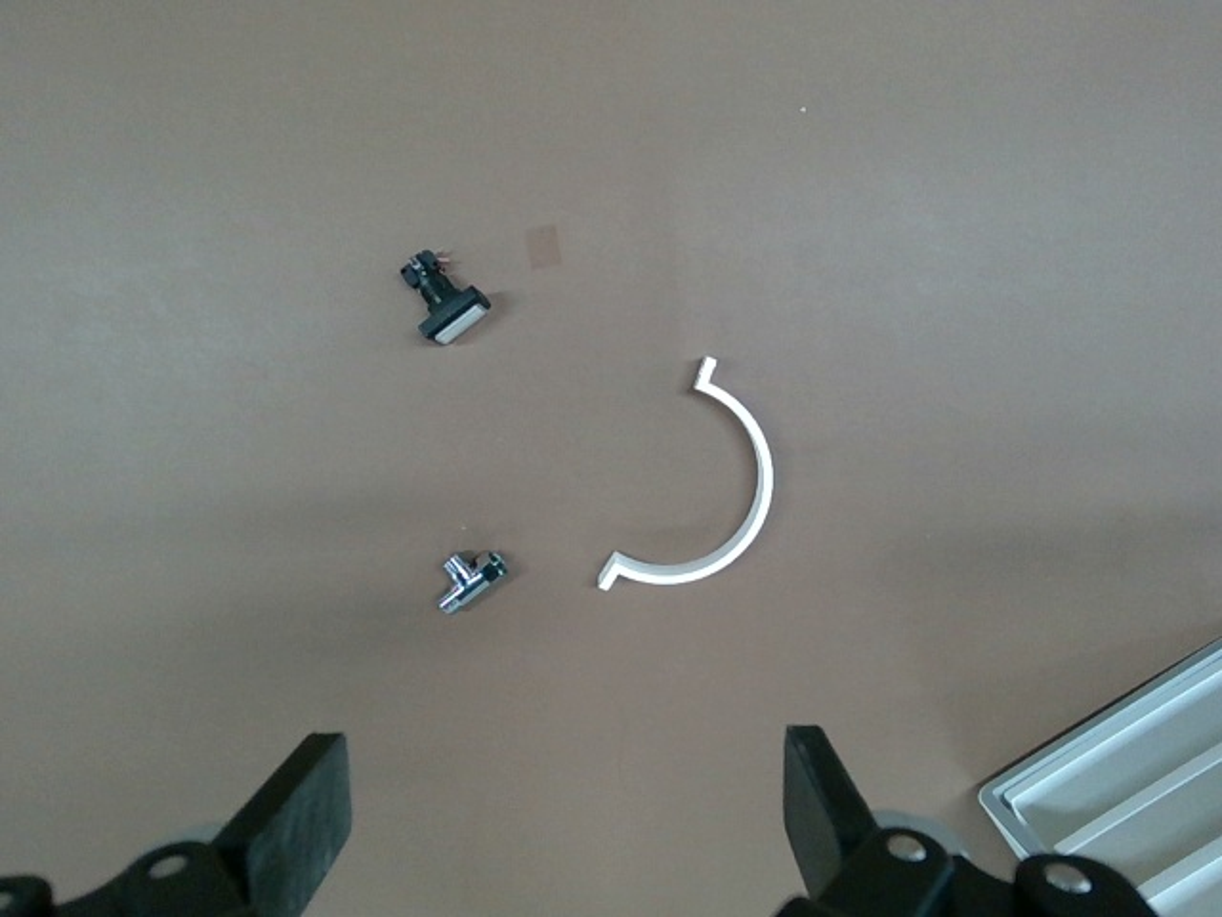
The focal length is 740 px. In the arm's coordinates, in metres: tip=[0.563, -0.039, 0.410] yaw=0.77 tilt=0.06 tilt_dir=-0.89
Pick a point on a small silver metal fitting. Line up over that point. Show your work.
Small silver metal fitting: pixel (468, 579)
Spot straight below the gripper: (607, 466)
Gap right in the image ≈ -0.108 m
Gap up in the image ≈ -0.083 m
Image right, in the arm's axes = (cos(yaw), sin(yaw)) = (cos(0.77), sin(0.77)) = (0.718, 0.696)
Image up, in the arm's axes = (-sin(yaw), cos(yaw)) = (-0.696, 0.718)
Move = gap right · image right + gap up · image up = -0.108 · (0.718, 0.696) + (-0.083) · (-0.696, 0.718) = (-0.020, -0.135) m
New position = tip + move = (0.563, -0.039) + (-0.020, -0.135) = (0.543, -0.174) m
Distance to move = √((-0.020)² + (-0.135)²) = 0.136 m
Already lined up (within 0.02 m)? 0.136 ≥ 0.02, so no
